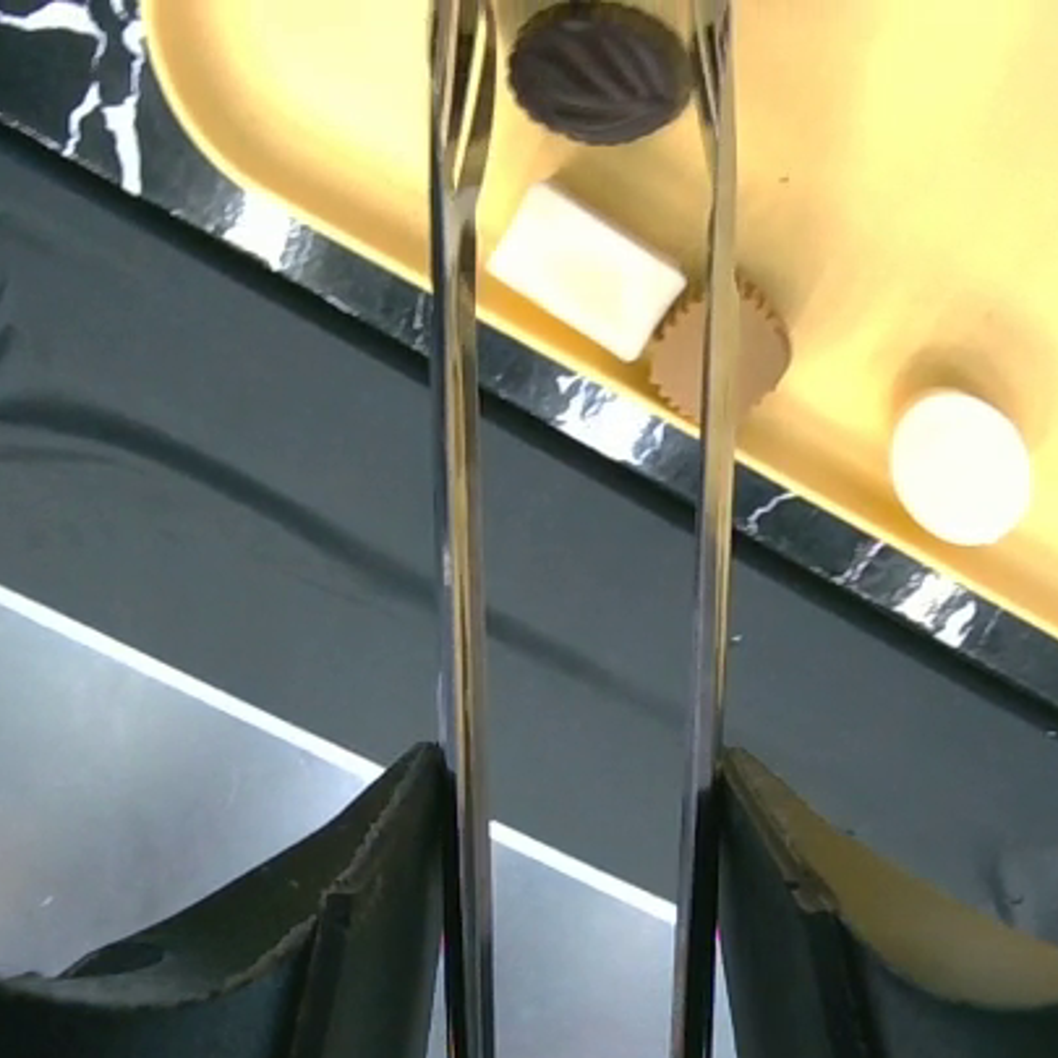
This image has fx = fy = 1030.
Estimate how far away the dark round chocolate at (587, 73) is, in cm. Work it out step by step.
Real size ≈ 3.5 cm
Edges: (510, 73), (696, 73)
Size in the image = 696 − 510 = 186 px
Distance = focal length × real size / size in the image = 1030 × 3.5 / 186 = 19.4 cm
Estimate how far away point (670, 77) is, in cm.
19.0
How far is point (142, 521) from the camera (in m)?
0.273
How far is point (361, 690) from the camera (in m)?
0.298
